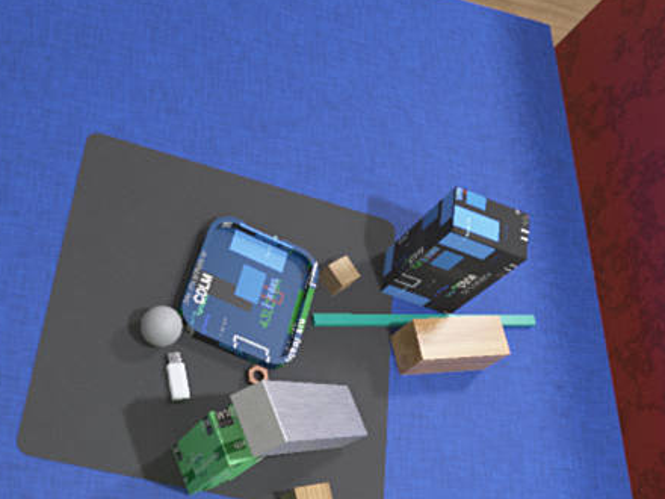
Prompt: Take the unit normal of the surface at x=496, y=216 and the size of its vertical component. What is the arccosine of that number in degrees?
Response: 0

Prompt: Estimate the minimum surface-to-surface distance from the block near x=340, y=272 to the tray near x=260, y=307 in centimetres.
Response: 0.8

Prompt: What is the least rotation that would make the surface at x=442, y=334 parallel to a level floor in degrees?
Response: 0

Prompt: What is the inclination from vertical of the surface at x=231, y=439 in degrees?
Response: 90

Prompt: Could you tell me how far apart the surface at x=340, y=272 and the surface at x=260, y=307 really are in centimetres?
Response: 9.8

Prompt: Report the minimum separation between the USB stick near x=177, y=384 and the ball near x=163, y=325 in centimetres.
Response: 0.8

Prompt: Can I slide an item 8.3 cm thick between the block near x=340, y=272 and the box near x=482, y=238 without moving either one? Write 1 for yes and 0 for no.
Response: 0

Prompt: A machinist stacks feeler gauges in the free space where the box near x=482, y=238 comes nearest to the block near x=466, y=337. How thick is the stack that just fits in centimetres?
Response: 2.1

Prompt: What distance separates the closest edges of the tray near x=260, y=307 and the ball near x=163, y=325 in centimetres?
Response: 0.8

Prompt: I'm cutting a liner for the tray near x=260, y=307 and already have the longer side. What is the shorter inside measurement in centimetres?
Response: 11.7

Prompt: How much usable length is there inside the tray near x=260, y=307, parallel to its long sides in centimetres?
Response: 13.1

